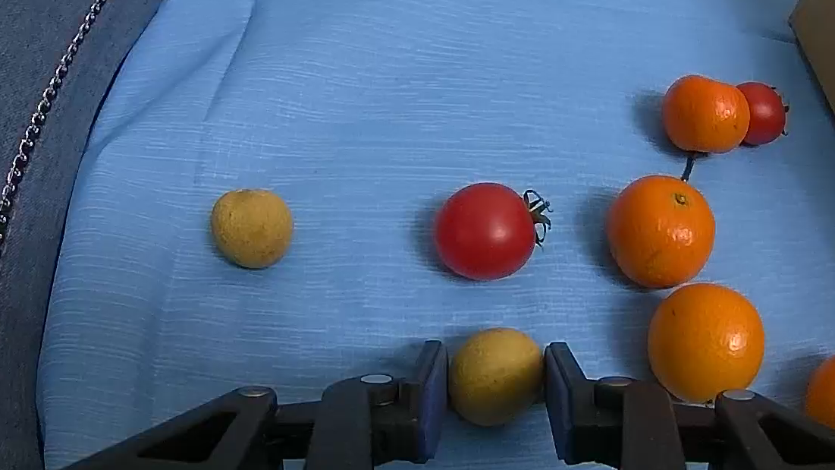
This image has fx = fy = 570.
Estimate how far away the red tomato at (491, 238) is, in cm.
18.0
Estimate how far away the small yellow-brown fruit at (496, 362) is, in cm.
15.1
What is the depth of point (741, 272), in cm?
21.1
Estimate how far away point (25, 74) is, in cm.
13.7
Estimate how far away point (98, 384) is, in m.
0.135
